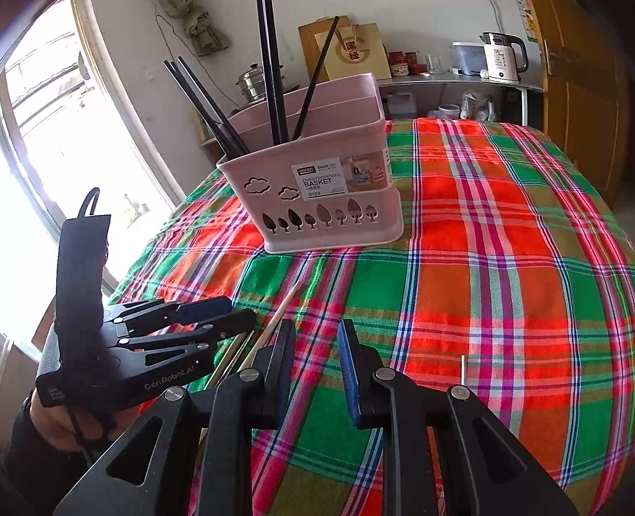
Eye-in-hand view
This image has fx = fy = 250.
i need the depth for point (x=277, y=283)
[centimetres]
That's 22.7 cm.
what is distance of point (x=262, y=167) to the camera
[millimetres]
The depth is 189 mm.
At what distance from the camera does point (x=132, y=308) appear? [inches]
About 6.6 in.
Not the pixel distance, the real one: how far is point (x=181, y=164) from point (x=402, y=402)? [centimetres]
My estimate is 150.7 cm.
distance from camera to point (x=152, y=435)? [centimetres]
It's roughly 4.5 cm from the lens.
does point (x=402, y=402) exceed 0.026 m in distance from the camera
yes
